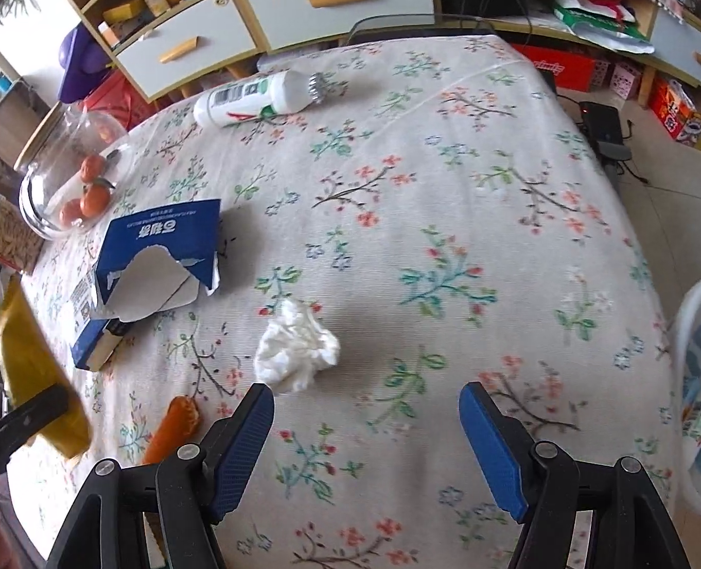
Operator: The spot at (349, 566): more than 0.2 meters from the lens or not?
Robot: no
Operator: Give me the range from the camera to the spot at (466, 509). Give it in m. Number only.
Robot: 0.107
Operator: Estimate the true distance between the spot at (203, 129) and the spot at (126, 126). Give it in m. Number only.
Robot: 0.816
